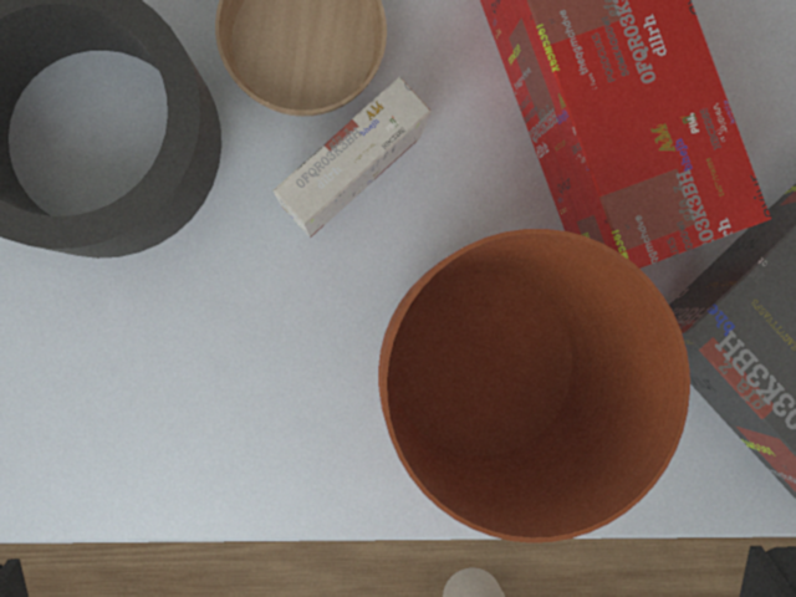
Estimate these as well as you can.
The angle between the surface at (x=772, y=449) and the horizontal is 90 degrees.
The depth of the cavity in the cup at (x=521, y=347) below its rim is 92 mm.
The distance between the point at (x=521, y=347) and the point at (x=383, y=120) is 115 mm.
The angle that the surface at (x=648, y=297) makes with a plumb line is 1 degree.
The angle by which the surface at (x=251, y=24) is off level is 0 degrees.
